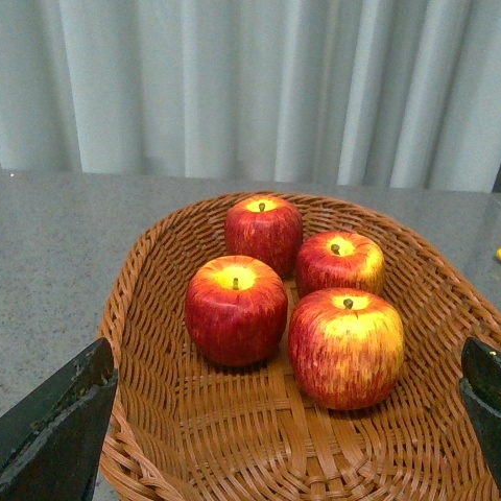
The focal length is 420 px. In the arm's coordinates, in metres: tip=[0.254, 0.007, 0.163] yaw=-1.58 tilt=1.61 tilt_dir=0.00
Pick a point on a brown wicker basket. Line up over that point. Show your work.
Brown wicker basket: pixel (199, 432)
Going straight down, the gripper lands: below the image
Error right in the image ~ -0.029 m
Error up in the image ~ 0.085 m
Image right, in the arm's axes = (cos(yaw), sin(yaw)) = (cos(-1.58), sin(-1.58)) = (-0.009, -1.000)
Image up, in the arm's axes = (-sin(yaw), cos(yaw)) = (1.000, -0.009)
Move = error right * image right + error up * image up = -0.029 * (-0.009, -1.000) + 0.085 * (1.000, -0.009) = (0.085, 0.028) m
Goal = tip + move = (0.254, 0.007) + (0.085, 0.028) = (0.339, 0.035) m
Length of the move = sqrt(0.085**2 + 0.028**2) = 0.089 m
Lined up to begin with (within 0.02 m)? 0.089 >= 0.02, so no
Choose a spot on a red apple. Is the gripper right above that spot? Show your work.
Red apple: pixel (334, 258)
Going straight down, the gripper lands: below the image
Error right in the image ~ 0.060 m
Error up in the image ~ 0.190 m
Image right, in the arm's axes = (cos(yaw), sin(yaw)) = (cos(-1.58), sin(-1.58)) = (-0.009, -1.000)
Image up, in the arm's axes = (-sin(yaw), cos(yaw)) = (1.000, -0.009)
Move = error right * image right + error up * image up = 0.060 * (-0.009, -1.000) + 0.190 * (1.000, -0.009) = (0.189, -0.062) m
Goal = tip + move = (0.254, 0.007) + (0.189, -0.062) = (0.443, -0.055) m
Length of the move = sqrt(0.189**2 + (-0.062)**2) = 0.199 m
Lined up (within 0.02 m)? 0.199 >= 0.02, so no
